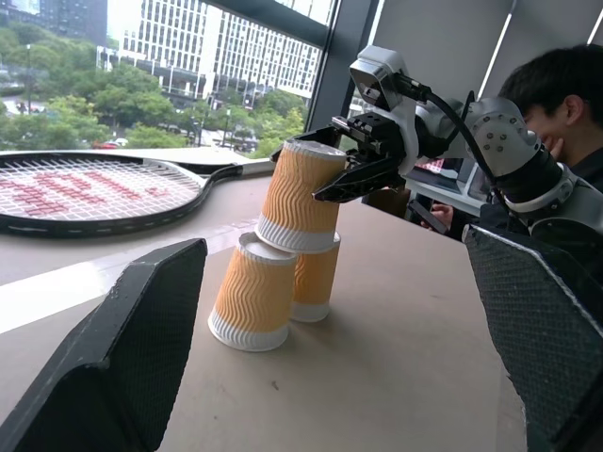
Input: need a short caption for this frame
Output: A robot arm stacks paper cups on a table by a window.
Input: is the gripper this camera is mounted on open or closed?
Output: Open
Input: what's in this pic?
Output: A robot arm holds an orange and white cup on top of two others on a table, with a tennis racket to the left, a person at the right and trees and buildings outside the window.
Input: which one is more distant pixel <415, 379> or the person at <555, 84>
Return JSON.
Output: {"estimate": "person at <555, 84>"}
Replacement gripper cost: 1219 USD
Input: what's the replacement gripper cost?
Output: 1219 USD
